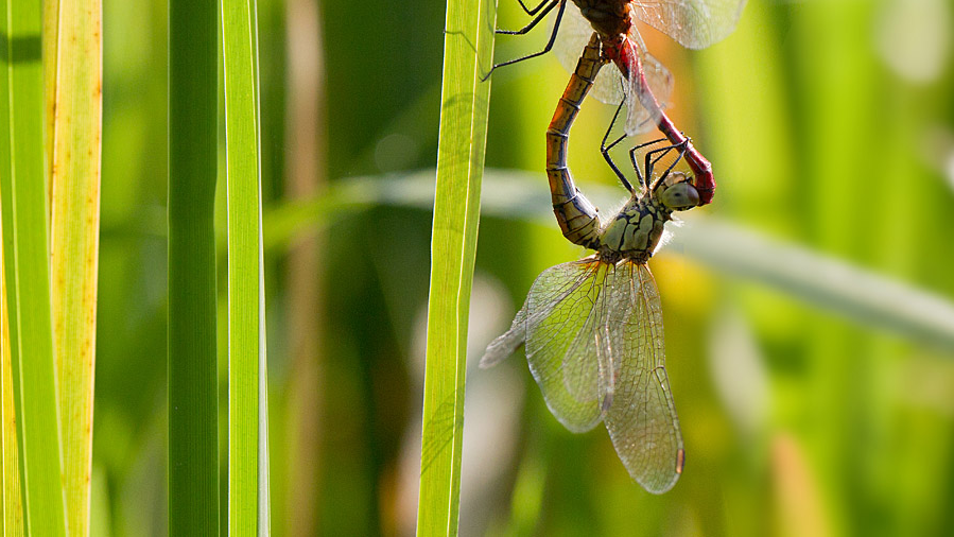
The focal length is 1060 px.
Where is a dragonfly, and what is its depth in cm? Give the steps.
Pixel: (604, 305)
Edges: (591, 37), (643, 487)
Span in the image = √((643 − 591)² + (487 − 37)²) = 453 px
Physical span ≈ 5.2 cm
Depth = focal length × physical span ÷ span in the image = 1060 × 5.2 ÷ 453 = 12.2 cm
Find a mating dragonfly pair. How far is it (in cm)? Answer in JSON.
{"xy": [611, 282], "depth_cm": 13.0}
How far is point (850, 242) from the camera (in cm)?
15.4
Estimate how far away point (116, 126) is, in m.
0.14
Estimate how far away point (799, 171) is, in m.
0.15
